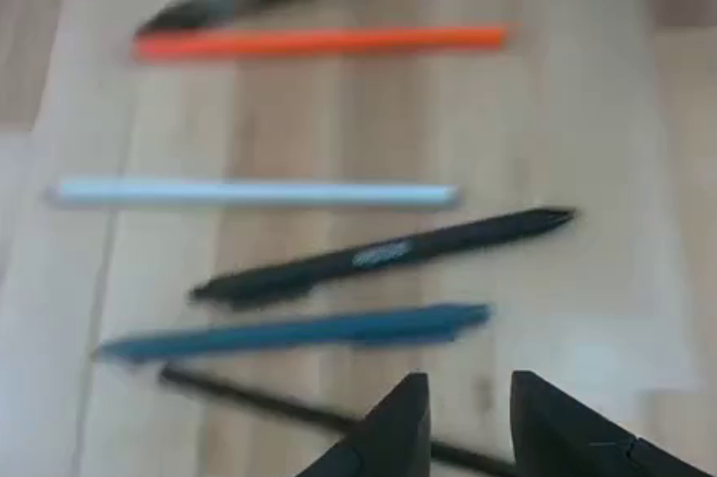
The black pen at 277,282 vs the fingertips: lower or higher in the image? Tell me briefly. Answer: The black pen at 277,282 is higher in the image.
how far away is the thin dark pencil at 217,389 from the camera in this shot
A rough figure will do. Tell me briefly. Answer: Somewhere near 19 cm.
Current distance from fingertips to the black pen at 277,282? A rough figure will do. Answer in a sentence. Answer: Distance is 11 cm.
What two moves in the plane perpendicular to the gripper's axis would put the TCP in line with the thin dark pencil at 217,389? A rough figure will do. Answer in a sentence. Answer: The gripper should go 8 cm to the left and 4 cm down.
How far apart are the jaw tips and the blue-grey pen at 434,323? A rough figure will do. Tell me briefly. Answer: 8 cm from the fingertips.
